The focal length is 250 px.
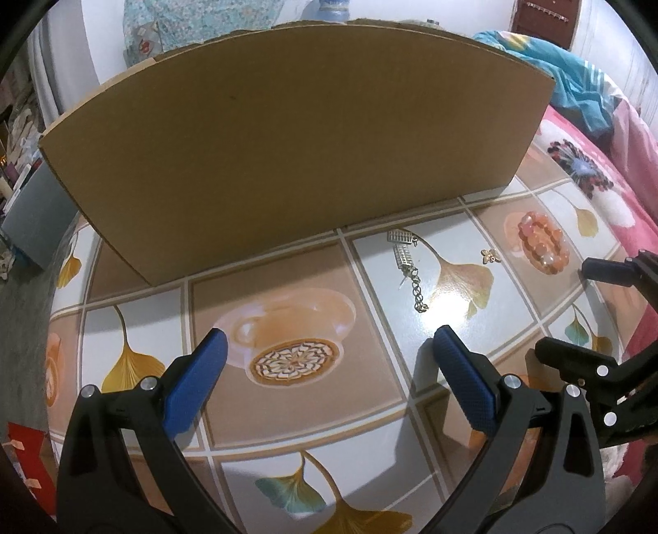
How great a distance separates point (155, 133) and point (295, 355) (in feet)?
0.372

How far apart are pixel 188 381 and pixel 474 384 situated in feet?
0.335

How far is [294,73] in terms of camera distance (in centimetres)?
6.2

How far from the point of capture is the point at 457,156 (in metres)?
0.129

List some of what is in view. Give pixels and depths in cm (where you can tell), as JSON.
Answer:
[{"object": "little gold flower charm", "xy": [490, 256], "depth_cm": 14.8}, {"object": "cardboard box", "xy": [287, 143], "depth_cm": 9.0}, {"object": "bead bracelet", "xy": [542, 242]}, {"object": "table", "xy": [370, 390], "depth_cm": 10.8}]

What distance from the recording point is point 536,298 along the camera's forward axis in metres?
0.131

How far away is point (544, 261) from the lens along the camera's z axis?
146 mm

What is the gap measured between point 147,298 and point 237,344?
73 mm

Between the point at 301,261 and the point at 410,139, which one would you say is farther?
the point at 301,261

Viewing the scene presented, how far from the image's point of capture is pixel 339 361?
116 millimetres

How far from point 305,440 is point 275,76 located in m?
0.144

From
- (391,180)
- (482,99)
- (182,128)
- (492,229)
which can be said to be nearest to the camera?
(182,128)

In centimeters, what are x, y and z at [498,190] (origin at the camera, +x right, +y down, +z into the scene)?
(15.1, -6.4, 18.5)

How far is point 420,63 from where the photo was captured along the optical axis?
0.220ft

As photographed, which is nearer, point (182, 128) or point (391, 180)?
point (182, 128)

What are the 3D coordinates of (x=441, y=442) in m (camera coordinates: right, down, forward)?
(0.055, 0.089, 0.092)

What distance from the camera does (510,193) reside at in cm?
18.4

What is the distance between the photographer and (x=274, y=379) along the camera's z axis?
0.110m
